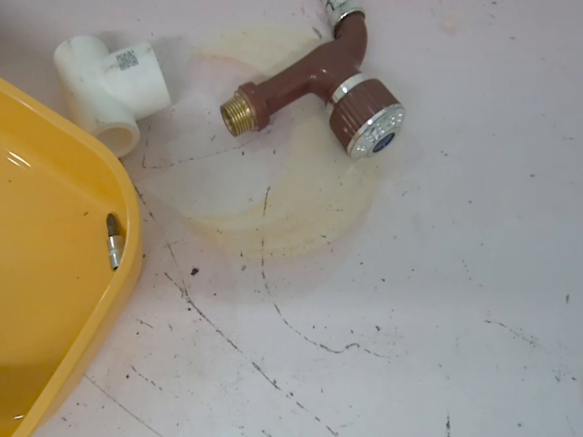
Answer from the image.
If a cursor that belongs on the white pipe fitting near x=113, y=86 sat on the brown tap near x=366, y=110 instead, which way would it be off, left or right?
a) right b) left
a)

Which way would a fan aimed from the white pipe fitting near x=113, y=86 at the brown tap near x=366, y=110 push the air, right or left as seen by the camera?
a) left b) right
b)

